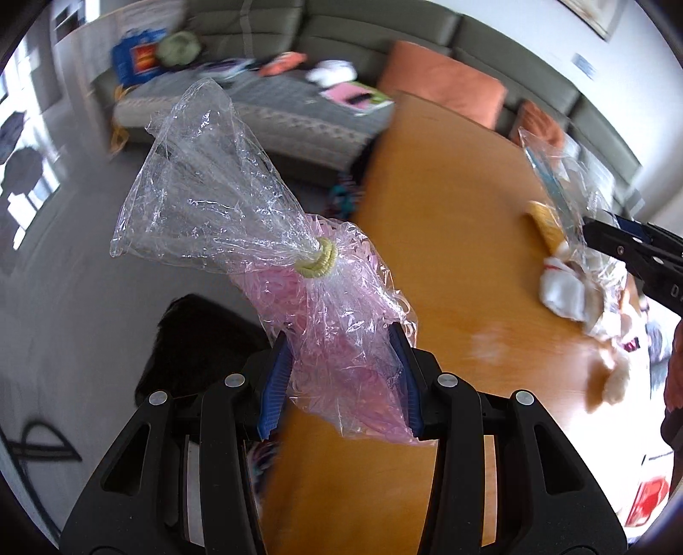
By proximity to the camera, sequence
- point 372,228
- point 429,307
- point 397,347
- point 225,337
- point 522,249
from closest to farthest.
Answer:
point 397,347, point 429,307, point 372,228, point 522,249, point 225,337

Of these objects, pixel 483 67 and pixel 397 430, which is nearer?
pixel 397 430

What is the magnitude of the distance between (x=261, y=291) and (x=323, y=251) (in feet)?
0.109

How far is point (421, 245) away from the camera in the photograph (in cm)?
25.4

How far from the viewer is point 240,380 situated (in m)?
0.074

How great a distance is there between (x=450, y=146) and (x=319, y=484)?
46.3 cm

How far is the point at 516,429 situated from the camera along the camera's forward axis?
0.053 metres

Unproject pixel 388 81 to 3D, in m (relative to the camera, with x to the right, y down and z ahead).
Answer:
(0.198, -0.838, 0.922)

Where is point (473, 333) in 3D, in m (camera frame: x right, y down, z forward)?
(0.121, 0.055, 0.218)

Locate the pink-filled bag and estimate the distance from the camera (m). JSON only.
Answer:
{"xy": [337, 342], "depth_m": 0.107}

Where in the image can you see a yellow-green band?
[322,261]

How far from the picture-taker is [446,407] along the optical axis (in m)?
0.067

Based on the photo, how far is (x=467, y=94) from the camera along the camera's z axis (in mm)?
866

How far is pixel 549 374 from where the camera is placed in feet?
0.693

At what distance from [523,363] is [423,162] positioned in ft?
0.915

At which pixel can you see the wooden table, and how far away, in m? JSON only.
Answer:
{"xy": [448, 239], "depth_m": 0.266}

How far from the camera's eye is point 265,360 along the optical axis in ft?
0.288

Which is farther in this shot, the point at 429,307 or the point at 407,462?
the point at 429,307

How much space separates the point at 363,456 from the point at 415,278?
0.514ft

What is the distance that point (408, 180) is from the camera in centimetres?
29.9

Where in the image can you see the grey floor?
(77, 308)
